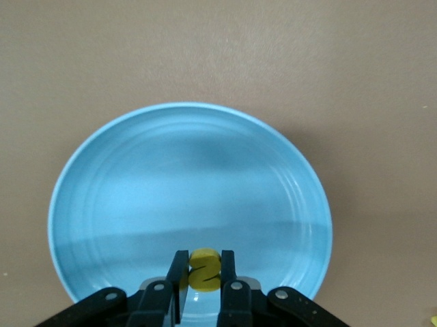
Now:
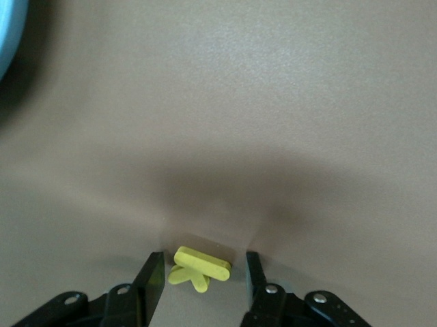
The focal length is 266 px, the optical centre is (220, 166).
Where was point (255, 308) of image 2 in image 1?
on the gripper
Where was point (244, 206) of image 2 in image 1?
out of view
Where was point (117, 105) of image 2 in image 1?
[370, 252]
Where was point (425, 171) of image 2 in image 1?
out of view
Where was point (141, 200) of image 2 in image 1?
[400, 299]
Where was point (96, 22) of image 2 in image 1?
[346, 211]
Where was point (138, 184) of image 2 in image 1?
[395, 291]
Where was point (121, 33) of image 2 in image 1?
[363, 211]
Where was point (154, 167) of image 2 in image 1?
[404, 278]
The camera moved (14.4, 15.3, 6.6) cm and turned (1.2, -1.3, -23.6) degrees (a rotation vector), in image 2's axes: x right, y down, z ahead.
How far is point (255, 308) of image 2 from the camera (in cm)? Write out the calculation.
Match in image 1: it moves with the camera, so can't triangulate
Depth by eye ≈ 9.6 cm
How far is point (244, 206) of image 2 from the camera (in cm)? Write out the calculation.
Match in image 1: out of view, so can't triangulate
Depth by eye ≈ 14.7 cm
